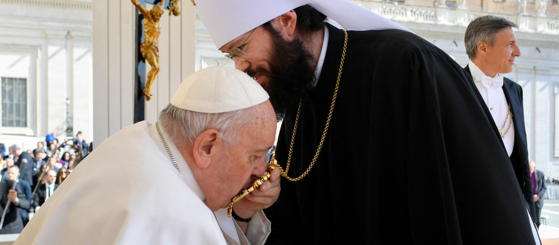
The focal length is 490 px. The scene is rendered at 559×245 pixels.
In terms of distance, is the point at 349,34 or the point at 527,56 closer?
the point at 349,34

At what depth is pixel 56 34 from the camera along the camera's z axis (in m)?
17.0

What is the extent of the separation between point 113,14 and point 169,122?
8.24ft

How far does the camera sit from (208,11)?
217 cm

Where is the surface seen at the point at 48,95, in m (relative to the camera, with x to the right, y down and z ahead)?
(-8.07, -0.94, 17.05)

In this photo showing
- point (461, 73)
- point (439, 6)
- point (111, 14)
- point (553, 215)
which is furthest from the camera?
point (439, 6)

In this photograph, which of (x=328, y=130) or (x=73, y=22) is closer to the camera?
(x=328, y=130)

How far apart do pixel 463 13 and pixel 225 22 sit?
22711 millimetres

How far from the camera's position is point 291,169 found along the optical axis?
2129 millimetres

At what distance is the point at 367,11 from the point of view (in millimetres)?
2047

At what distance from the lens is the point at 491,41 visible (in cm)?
367

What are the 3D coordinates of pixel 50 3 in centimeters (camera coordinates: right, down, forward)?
(-797, -414, 1694)

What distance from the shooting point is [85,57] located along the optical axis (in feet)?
56.4

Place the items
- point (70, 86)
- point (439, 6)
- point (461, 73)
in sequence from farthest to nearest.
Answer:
point (439, 6) > point (70, 86) > point (461, 73)

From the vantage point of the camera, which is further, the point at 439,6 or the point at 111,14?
the point at 439,6

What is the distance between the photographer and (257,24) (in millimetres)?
1960

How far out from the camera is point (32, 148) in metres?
16.4

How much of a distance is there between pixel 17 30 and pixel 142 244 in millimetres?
18214

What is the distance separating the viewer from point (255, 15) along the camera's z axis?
198cm

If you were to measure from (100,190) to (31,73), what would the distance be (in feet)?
58.4

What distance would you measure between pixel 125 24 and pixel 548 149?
23214mm

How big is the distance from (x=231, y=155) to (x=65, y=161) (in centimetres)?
960

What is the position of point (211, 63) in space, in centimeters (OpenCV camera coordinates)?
(-229, -198, 1645)
